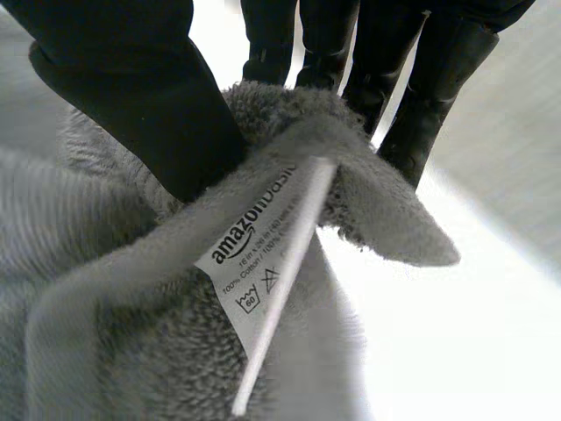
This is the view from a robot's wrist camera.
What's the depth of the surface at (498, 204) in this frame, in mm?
About 560 mm
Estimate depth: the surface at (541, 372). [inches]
About 13.9 in
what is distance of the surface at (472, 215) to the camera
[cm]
About 56.5 cm
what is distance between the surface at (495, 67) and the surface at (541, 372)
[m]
About 0.405 m
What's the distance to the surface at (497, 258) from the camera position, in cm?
About 49.5 cm
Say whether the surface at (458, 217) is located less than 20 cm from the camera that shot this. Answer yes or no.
No
